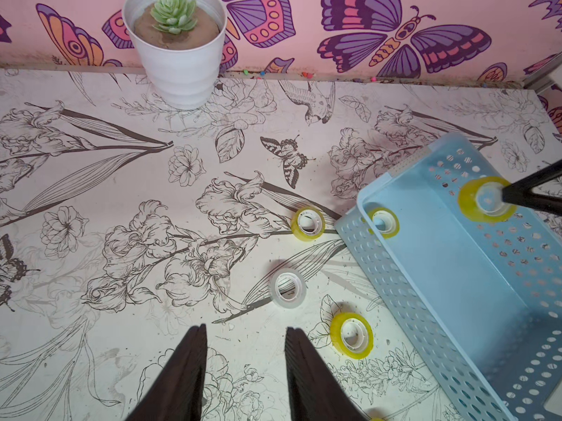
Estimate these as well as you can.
Operator: Tell me whether the light blue storage box at pixel <487, 291> or the yellow tape roll at pixel <351, 332> is closer to the end effector's fingertips.
A. the yellow tape roll B. the light blue storage box
Robot: A.
Operator: How far sideways must you move the gripper to be aligned with the succulent at pixel <177, 21>?
A. 3.4 in right B. 3.4 in left
Robot: B.
Operator: to reach the white ribbed pot at pixel <182, 72> the gripper should move how much each direction in its frame
A. 3.3 in left; 3.7 in down; 11.1 in forward B. 3.3 in right; 3.7 in up; 11.1 in forward C. 3.3 in right; 3.7 in down; 11.1 in forward D. 3.3 in left; 3.7 in up; 11.1 in forward
Robot: D.
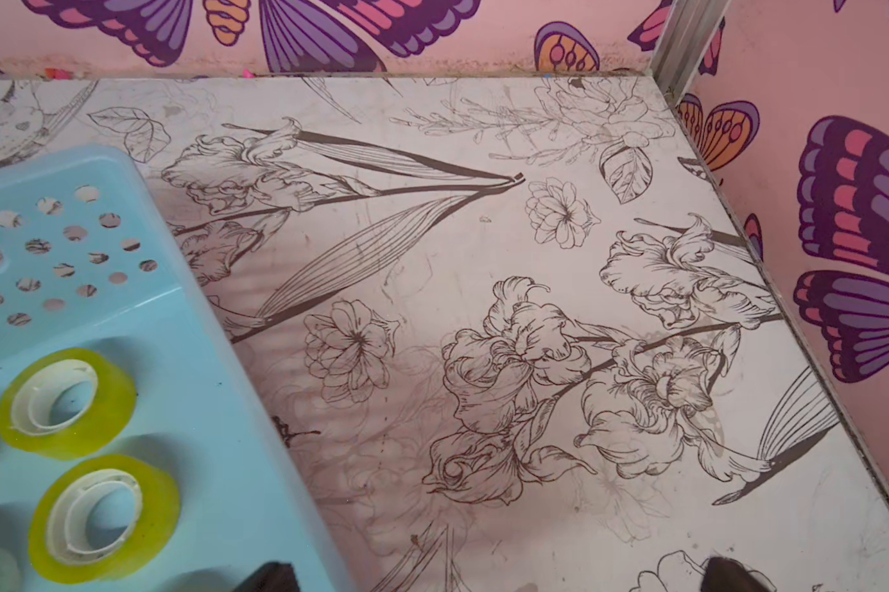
Operator: How far sideways must you move the gripper to be aligned with the roll at pixel <71, 439>?
A. 8.0 in right B. 8.0 in left
Robot: B.
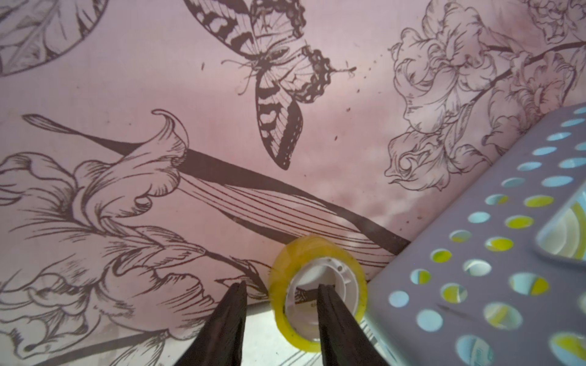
Operator: How far sideways must you move the gripper to be aligned with the tape at pixel <312, 262> (inches)?
Robot: 0.5 in right
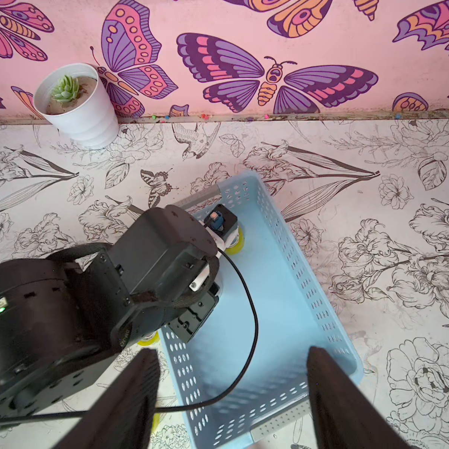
Operator: How far sideways must you move the gripper to be aligned with the light blue storage box at pixel <299, 323>?
A. 4.0 in left B. 4.0 in right
Robot: B.
